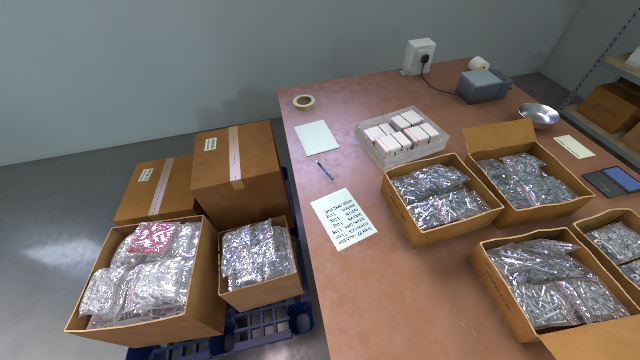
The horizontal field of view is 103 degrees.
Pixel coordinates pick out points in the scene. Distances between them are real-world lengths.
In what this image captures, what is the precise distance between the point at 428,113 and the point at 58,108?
2730mm

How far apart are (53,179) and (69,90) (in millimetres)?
775

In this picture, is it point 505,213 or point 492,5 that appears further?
point 492,5

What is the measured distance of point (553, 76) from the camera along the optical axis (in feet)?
8.710

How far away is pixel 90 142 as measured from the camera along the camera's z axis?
2.298 meters

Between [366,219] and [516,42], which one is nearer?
[366,219]

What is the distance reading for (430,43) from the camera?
4.405 feet

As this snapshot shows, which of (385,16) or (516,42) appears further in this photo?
(516,42)

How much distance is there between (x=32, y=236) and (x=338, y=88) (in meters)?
2.330

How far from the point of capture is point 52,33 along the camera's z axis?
5.496 ft

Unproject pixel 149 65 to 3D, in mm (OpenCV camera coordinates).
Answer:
(-1294, -869, 1936)

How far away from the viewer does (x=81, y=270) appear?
5.263ft

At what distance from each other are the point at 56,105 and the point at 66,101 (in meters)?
0.090

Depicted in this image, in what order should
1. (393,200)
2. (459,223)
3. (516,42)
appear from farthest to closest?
(516,42) > (393,200) > (459,223)

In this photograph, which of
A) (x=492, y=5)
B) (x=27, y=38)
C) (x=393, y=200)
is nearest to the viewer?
(x=393, y=200)

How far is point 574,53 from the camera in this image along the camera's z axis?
2431 millimetres

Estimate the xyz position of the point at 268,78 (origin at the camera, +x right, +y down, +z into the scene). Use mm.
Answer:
(-445, -878, 2207)

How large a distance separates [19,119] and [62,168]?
1.480 feet

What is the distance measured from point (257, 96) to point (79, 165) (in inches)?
65.50

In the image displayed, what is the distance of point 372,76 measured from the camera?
4.822ft

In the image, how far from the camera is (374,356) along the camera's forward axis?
62.1 centimetres

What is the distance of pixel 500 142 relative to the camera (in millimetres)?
897

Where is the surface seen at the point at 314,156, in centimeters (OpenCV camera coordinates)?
(-2.3, -9.9, 107.6)
